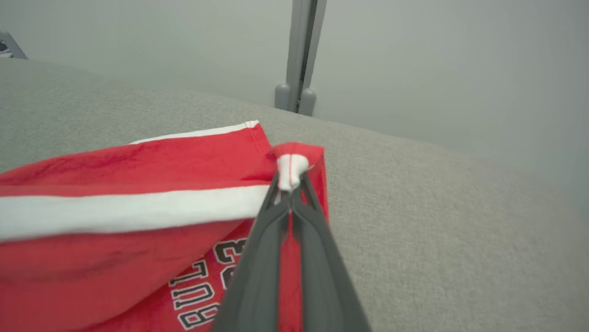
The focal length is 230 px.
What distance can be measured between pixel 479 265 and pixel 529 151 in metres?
0.569

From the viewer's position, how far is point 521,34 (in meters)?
0.388

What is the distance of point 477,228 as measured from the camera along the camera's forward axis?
22.6 centimetres

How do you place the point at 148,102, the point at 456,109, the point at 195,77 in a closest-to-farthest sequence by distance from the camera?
1. the point at 148,102
2. the point at 456,109
3. the point at 195,77

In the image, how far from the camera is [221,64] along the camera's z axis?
0.580 metres

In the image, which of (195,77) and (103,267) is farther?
(195,77)

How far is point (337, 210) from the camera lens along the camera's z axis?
219 mm

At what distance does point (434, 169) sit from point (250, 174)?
227 millimetres

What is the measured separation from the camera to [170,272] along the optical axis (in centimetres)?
16.4

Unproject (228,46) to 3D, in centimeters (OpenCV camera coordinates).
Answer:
(-15.8, -28.4, 54.2)

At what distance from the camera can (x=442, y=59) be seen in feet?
1.496

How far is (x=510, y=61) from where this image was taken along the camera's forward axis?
1.392ft

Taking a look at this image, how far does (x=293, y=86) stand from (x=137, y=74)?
483mm

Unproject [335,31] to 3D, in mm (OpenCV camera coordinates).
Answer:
(89, -278, 471)

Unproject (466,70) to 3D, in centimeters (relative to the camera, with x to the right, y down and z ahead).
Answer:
(36.6, -19.3, 45.8)

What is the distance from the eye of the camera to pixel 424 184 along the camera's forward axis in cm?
25.7

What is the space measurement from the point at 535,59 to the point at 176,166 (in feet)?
2.140

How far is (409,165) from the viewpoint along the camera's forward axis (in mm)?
278

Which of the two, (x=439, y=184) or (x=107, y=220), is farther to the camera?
(x=439, y=184)

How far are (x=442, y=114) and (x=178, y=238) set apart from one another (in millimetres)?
611

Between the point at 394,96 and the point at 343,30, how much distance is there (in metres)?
0.196

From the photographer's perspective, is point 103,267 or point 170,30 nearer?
point 103,267

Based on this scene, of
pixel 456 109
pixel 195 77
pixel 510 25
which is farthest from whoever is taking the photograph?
pixel 195 77
